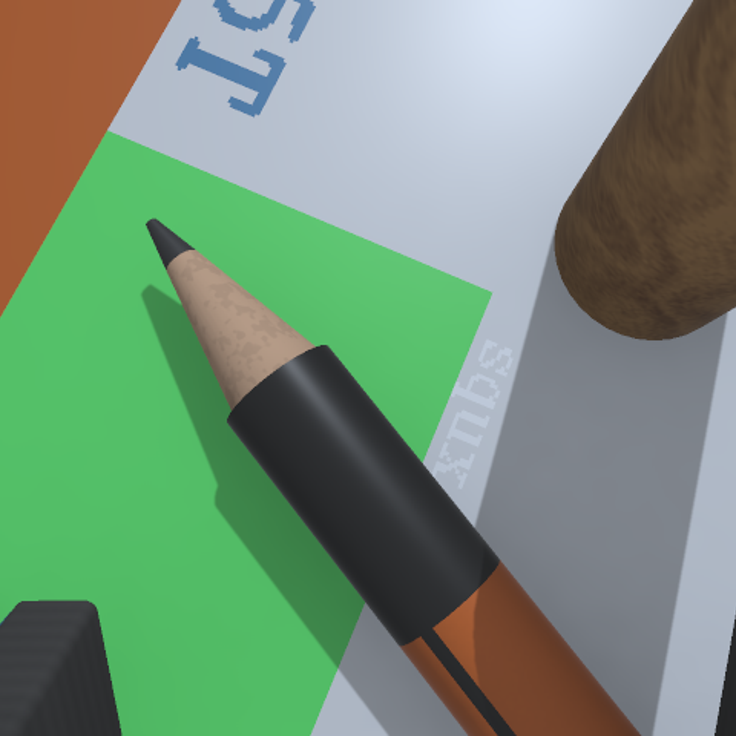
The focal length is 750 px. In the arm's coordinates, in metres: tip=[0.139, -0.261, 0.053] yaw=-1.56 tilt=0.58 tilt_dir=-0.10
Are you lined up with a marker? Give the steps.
Marker: pixel (387, 519)
Spot straight below the gripper: (409, 655)
Offset right in the picture ≈ -0.004 m
Offset up in the picture ≈ 0.020 m
Picture right, in the arm's axes = (cos(yaw), sin(yaw)) = (cos(-1.56), sin(-1.56)) = (0.011, -1.000)
Picture up, in the arm's axes = (-sin(yaw), cos(yaw)) = (1.000, 0.011)
Move = offset right · picture right + offset up · picture up = -0.004 · (0.011, -1.000) + 0.020 · (1.000, 0.011) = (0.020, 0.004) m
Goal = tip + move = (0.139, -0.261) + (0.020, 0.004) = (0.159, -0.257) m
Length of the move = √(0.020² + 0.004²) = 0.02040 m
Lined up (within 0.02 m)? 0.02040 ≥ 0.02, so no
